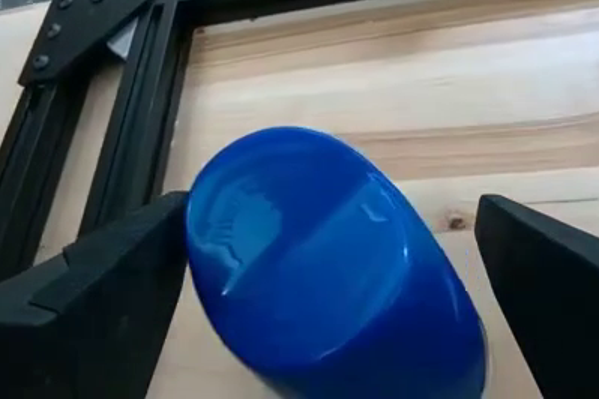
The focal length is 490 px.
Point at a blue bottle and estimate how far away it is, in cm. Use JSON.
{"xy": [335, 299], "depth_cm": 8.3}
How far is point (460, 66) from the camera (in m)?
0.20
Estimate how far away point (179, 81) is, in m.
0.23
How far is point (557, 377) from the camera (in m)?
0.08
